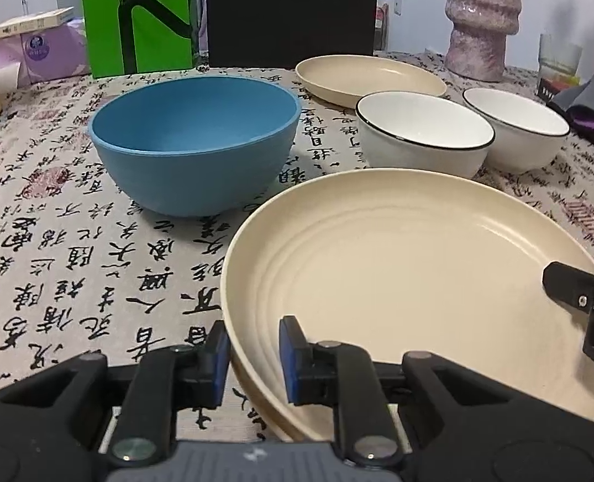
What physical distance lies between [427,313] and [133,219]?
0.220 metres

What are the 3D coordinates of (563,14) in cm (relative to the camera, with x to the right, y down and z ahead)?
(69.1, -55.4, 76.0)

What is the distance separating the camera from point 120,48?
0.580 metres

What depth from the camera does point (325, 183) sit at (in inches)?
9.68

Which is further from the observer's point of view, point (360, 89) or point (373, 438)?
point (360, 89)

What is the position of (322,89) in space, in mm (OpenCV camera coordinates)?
(33, -181, 472)

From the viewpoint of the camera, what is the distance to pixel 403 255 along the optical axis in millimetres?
238

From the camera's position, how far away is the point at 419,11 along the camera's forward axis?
5.359 ft

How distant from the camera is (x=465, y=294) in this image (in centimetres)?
21.7

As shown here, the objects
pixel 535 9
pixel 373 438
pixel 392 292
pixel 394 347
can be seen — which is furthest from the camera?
pixel 535 9

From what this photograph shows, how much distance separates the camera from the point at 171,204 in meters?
0.261

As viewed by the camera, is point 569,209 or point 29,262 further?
point 569,209

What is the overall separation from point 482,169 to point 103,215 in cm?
35.4

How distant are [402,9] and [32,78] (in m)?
1.812

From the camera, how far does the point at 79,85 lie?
0.578 meters

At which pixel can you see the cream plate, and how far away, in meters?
(413, 280), 0.225 meters

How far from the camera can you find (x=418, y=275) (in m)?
0.227

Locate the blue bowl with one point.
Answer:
(194, 144)

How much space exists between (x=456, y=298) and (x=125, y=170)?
0.693 feet
